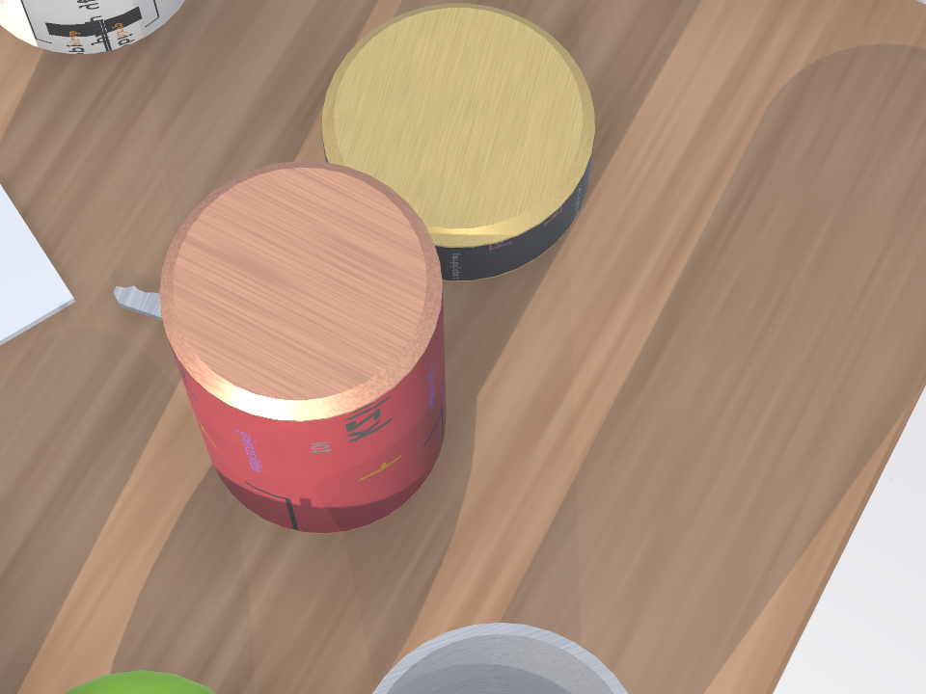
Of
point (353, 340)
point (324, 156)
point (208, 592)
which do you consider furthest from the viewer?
point (324, 156)

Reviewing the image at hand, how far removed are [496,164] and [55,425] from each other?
15.8 cm

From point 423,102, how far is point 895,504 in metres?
0.990

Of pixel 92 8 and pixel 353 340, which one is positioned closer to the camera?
pixel 353 340

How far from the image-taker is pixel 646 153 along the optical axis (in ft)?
2.217

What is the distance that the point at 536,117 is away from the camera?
0.641 m

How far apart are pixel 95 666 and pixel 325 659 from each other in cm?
6.8

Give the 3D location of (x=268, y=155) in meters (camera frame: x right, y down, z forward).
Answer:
(-0.063, -0.062, 0.676)

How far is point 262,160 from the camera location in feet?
2.215

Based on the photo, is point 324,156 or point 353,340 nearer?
point 353,340

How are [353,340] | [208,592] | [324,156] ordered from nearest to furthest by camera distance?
[353,340], [208,592], [324,156]

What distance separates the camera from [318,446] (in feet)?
1.803

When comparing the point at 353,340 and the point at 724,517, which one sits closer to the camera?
the point at 353,340

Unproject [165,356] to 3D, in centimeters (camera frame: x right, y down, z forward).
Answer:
(-9.3, 0.3, 65.0)

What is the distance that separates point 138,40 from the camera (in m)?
0.684

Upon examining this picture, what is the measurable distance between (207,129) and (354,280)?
0.160 m

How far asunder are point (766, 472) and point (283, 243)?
0.180m

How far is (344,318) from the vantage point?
536 millimetres

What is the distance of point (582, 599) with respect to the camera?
621mm

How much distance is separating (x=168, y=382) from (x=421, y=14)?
14.0 centimetres

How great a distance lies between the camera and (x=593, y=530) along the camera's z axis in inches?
24.77

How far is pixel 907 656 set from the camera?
4.960 ft

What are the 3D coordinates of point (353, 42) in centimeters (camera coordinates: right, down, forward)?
(-3.6, -10.1, 69.1)
